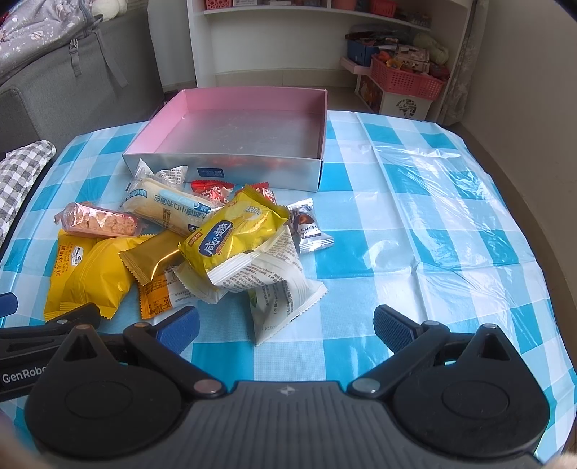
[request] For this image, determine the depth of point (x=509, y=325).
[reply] Around 8.2 inches.
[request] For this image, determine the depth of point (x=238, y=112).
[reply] Around 15.9 inches.
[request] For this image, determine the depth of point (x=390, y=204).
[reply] Around 11.6 inches.
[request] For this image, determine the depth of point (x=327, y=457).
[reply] Around 1.4 inches.
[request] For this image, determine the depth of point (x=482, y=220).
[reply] Around 11.4 inches.
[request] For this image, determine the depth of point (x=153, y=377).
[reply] Around 2.2 inches.
